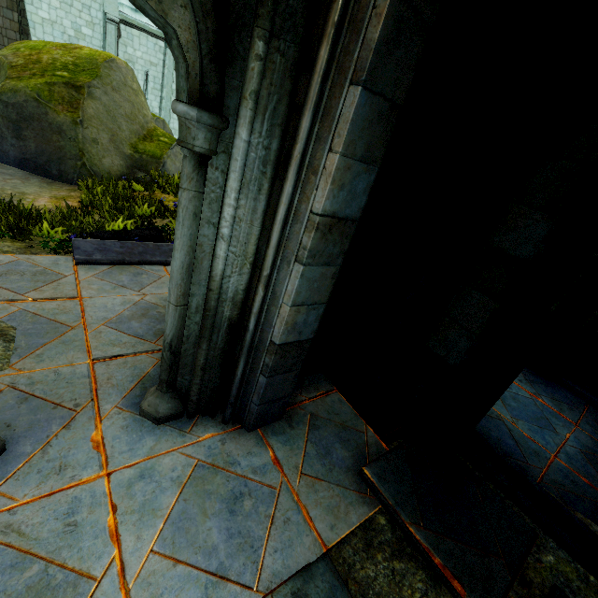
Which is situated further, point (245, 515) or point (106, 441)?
point (106, 441)

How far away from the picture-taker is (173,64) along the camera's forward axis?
1872 centimetres

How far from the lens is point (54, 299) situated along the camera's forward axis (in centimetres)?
327

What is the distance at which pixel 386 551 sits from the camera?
6.89 feet

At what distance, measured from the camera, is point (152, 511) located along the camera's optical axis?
1.88 meters

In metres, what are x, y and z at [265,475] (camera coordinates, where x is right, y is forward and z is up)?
(-0.25, 2.29, -1.35)

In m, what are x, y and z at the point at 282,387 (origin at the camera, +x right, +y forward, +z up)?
(-0.14, 2.47, -0.73)

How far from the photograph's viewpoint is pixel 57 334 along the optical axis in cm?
288

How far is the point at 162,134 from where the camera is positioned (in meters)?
11.0

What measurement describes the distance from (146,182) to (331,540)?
8415 millimetres

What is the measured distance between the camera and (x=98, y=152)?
8352mm

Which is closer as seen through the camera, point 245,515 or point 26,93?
point 245,515

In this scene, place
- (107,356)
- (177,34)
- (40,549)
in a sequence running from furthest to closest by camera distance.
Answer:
(107,356) > (40,549) > (177,34)

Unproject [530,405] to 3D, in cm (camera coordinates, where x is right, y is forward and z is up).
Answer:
(333, 431, -154)

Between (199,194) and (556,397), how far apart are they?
232 inches

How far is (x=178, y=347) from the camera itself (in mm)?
2201

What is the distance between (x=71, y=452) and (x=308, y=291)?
1.95 meters

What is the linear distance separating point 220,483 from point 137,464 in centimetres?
59

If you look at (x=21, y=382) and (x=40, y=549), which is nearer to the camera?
(x=40, y=549)

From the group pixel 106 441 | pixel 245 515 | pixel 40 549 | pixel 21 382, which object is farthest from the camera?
pixel 21 382

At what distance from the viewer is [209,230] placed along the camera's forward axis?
6.09 ft

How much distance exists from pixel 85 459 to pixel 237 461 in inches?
40.5

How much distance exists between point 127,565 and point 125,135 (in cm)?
1123
